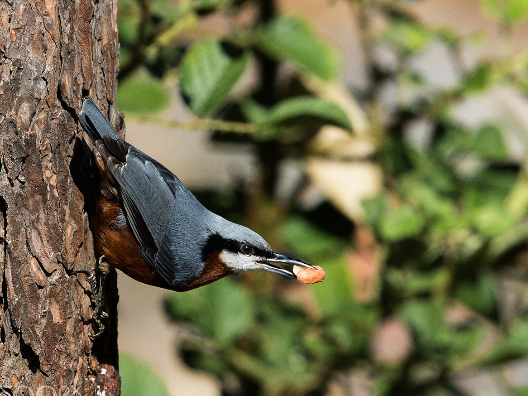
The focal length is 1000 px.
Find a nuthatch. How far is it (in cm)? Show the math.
Pixel: (163, 223)
Endpoints: (80, 123), (295, 277)
Apparent span = √((295 - 80)² + (277 - 123)²) = 264 px
True span ≈ 12.0 cm
Distance = focal length × true span / apparent span = 1000 × 12.0 / 264 = 45.5 cm
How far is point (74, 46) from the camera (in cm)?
39.4
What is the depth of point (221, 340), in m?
0.56
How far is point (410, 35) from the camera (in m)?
0.60
